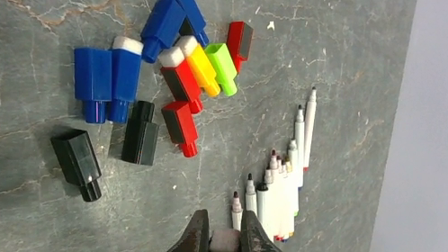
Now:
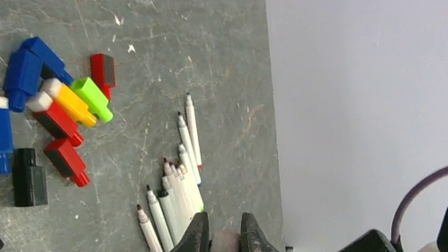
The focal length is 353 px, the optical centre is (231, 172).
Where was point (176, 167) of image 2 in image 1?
[282, 163]
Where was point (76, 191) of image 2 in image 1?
[180, 160]
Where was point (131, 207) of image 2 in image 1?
[228, 192]
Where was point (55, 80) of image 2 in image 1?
[192, 38]
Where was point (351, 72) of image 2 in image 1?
out of view
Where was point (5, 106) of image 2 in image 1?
[139, 52]
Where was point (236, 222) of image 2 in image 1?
[323, 238]
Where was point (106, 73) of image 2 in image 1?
[242, 44]
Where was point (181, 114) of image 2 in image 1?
[301, 108]
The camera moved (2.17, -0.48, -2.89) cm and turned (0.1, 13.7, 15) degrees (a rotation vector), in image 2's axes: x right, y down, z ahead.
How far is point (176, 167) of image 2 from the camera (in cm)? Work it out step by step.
Same point in image 1: (282, 163)
Lens distortion: small
Corrected for the turn = (282, 163) rotated by (-0.1, -13.7, -15) degrees = (194, 162)
Shift in x = 194 − 176 = 18 px
Pixels from centre = 194 − 231 = -37 px
Depth = (focal length × move right − pixels from centre × move ahead) / shift = (353 × 2.17 − (-37) × (-2.89)) / 18 = (766.01 − 106.93) / 18 = 659.08 / 18 = 36.6 cm
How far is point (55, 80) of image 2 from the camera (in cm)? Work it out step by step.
Same point in image 1: (192, 38)
Lens distortion: small
Corrected for the turn = (192, 38) rotated by (-0.1, -13.7, -15) degrees = (67, 57)
Shift in y = 57 − 80 = -23 px
Pixels from centre = 57 − 172 = -115 px
Depth = (focal length × move down − pixels from centre × move ahead) / shift = (353 × (-0.48) − (-115) × (-2.89)) / (-23) = (-169.44 − 332.35) / (-23) = -501.79 / (-23) = 21.8 cm
